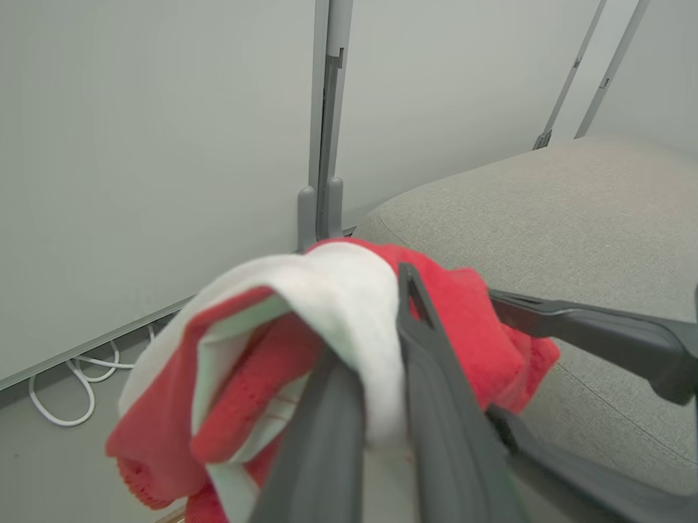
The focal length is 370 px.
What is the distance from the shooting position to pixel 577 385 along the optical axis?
13.46 inches

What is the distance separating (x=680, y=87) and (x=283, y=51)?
1.216m

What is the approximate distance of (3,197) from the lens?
46.1 cm

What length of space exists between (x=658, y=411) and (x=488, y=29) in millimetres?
902

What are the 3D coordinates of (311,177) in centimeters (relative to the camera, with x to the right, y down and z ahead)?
(-7.7, -17.6, 77.0)

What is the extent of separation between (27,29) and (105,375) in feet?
1.783

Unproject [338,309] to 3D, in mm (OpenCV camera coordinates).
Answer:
(-2, 10, 75)

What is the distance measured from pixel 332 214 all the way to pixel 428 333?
79.5 centimetres

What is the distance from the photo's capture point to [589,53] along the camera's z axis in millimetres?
1173

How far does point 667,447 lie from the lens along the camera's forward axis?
0.293 meters

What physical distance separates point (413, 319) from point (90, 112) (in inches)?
21.49

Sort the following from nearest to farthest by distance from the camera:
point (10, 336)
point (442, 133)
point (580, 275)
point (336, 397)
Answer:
1. point (336, 397)
2. point (580, 275)
3. point (10, 336)
4. point (442, 133)

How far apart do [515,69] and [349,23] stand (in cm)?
66.6

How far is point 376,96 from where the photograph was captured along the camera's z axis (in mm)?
752

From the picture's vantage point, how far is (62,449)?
59.2 centimetres

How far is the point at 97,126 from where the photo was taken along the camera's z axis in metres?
0.481

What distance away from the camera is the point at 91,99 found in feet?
1.508

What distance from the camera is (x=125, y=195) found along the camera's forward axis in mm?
552

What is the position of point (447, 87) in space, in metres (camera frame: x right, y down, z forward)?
(0.244, -0.437, 0.869)

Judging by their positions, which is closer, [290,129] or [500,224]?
[500,224]

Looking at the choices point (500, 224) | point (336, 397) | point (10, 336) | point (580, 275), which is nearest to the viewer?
point (336, 397)

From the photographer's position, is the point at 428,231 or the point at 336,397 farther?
the point at 428,231
